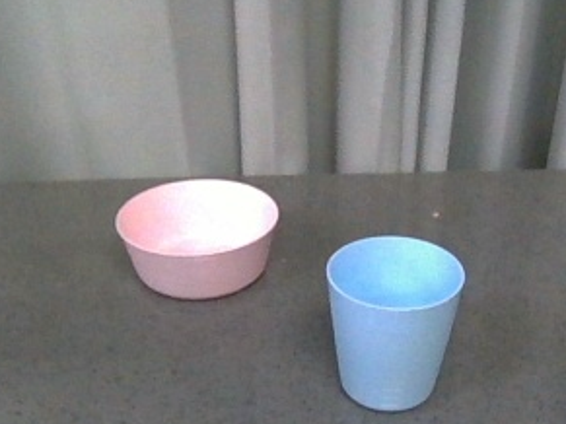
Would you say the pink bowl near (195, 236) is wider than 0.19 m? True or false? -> false
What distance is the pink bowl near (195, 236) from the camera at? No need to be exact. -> It's about 0.63 m away.
